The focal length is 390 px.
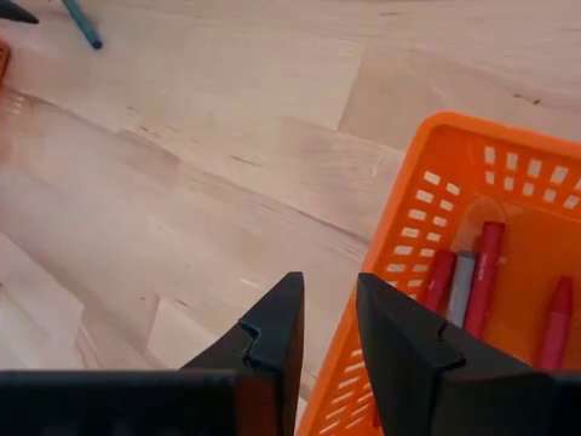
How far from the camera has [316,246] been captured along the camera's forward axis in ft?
0.681

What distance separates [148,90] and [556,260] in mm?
272

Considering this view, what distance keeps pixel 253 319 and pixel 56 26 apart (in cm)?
40.2

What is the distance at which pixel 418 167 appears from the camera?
0.128m

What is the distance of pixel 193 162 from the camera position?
0.850 ft

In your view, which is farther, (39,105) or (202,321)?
(39,105)

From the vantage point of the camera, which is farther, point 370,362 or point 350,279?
point 350,279

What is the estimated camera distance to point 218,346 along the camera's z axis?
0.065 m

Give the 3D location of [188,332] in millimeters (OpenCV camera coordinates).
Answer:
(-66, 74, 253)

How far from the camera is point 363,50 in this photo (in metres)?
0.200

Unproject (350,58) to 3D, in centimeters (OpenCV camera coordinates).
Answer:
(3.1, -8.3, 20.4)

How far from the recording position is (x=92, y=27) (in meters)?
0.329

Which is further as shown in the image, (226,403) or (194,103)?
(194,103)

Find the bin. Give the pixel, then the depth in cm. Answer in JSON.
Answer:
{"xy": [542, 279], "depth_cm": 15.1}

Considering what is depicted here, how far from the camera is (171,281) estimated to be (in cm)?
26.4

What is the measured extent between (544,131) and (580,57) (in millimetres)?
31

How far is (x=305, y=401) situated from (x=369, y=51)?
18.5 centimetres

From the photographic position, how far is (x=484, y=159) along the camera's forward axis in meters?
0.137
